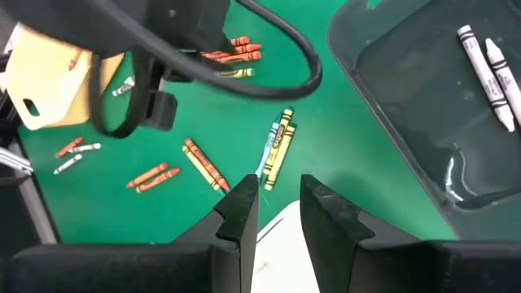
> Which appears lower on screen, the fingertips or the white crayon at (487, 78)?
The fingertips
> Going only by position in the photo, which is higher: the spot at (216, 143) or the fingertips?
The spot at (216, 143)
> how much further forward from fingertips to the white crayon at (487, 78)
Around 12.0 cm
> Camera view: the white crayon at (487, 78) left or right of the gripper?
Right
